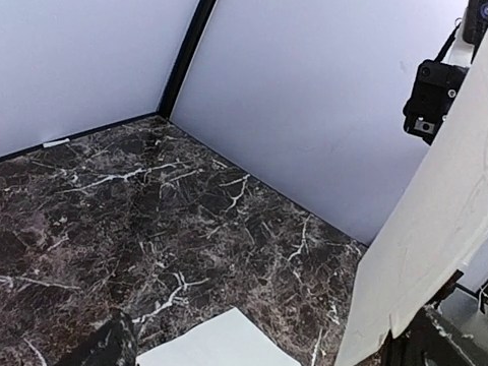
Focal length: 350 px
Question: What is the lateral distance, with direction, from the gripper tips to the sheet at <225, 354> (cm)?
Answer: 5.7 to the left

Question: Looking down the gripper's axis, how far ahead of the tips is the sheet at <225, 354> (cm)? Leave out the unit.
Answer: 18.8

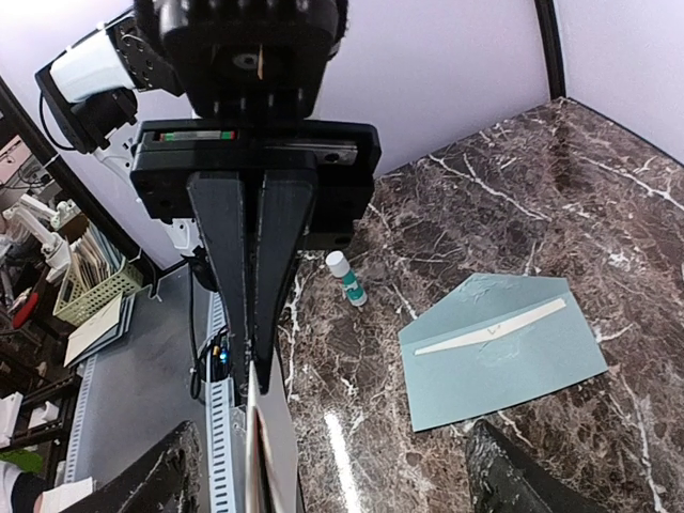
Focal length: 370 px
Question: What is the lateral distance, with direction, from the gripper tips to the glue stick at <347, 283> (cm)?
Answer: 1.8 to the right

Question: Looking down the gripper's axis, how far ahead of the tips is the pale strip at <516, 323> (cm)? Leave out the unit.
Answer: 24.7

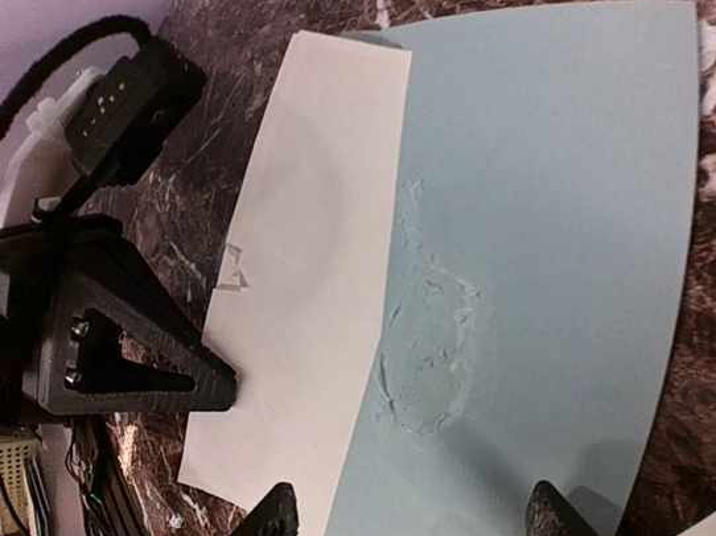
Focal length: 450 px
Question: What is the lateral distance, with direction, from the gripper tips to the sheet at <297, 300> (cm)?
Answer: 4.1 to the left

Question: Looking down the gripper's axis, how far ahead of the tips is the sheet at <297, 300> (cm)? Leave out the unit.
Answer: 7.9

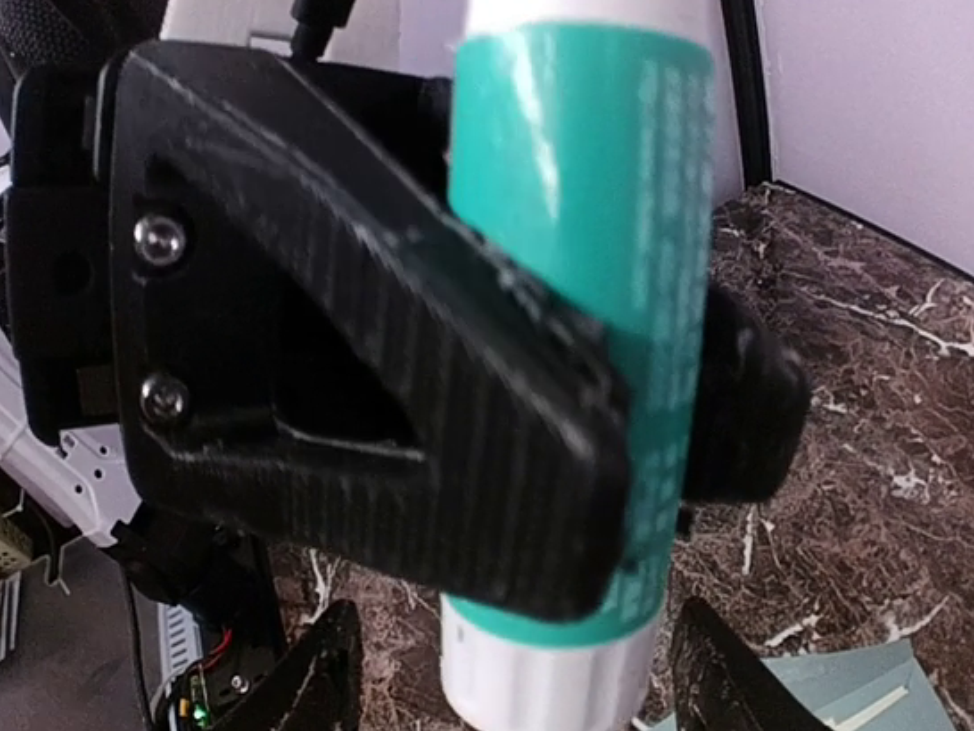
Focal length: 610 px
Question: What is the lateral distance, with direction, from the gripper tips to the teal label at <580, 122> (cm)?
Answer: 0.4 to the right

